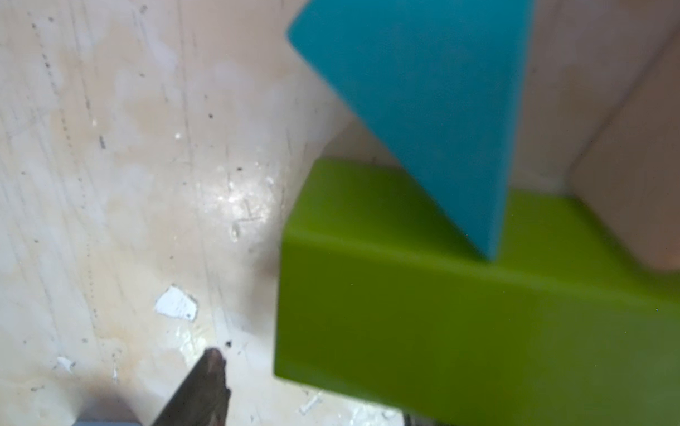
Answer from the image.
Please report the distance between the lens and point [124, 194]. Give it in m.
0.095 metres.
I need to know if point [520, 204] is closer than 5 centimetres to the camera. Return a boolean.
False
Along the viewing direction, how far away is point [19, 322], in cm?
12.5 centimetres.
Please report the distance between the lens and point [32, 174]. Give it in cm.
9.7 centimetres.
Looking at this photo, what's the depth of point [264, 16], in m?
0.071 metres.
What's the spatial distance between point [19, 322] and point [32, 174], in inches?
2.2 inches.
